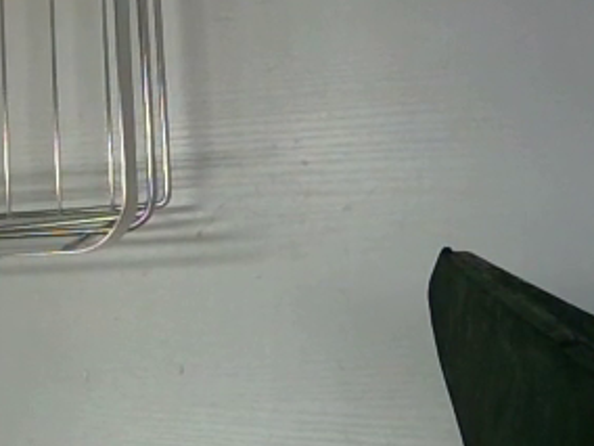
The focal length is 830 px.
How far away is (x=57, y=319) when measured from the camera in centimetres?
42.8

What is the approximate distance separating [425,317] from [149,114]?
16.4 centimetres

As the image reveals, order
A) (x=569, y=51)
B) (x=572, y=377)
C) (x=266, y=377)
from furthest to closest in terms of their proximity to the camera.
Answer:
(x=266, y=377) → (x=569, y=51) → (x=572, y=377)

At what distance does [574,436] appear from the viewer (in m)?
0.100

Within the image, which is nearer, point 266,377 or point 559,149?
point 559,149

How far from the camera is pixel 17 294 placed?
432 millimetres

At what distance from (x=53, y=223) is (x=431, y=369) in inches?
7.42

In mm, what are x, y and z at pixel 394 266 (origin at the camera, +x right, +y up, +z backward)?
(44, -20, -396)

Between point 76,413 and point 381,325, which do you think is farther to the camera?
point 76,413

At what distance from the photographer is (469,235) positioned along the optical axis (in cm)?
39.0

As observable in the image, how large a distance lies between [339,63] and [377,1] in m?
0.034

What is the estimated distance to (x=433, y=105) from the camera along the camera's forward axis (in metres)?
0.391

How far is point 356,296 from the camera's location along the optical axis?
1.312ft

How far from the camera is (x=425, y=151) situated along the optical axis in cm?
39.2

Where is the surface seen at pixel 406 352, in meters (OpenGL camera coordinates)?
(0.049, -0.059, -0.396)

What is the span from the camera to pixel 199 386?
41.5cm

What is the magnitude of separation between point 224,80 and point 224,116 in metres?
0.018

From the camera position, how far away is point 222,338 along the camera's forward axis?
16.24 inches

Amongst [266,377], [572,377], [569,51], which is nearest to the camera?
[572,377]

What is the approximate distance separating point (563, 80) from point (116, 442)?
27.7 centimetres

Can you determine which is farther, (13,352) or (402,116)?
(13,352)

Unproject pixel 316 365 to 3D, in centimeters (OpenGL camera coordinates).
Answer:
(0.8, -6.7, -40.4)

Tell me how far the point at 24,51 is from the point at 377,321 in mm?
231
